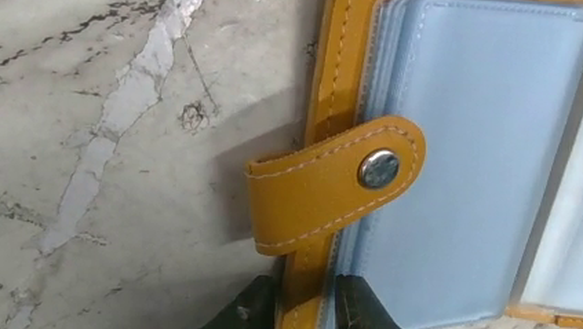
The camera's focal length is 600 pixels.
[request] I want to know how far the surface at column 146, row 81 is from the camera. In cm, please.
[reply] 11.6 centimetres
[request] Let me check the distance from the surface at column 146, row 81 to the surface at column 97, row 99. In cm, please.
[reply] 1.0 centimetres
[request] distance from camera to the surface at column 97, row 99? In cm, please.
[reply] 11.3 centimetres
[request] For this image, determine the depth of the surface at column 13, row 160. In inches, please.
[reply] 4.4 inches
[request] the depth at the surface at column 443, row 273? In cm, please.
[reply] 15.9 centimetres
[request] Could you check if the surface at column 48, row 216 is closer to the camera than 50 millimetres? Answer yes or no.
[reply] No
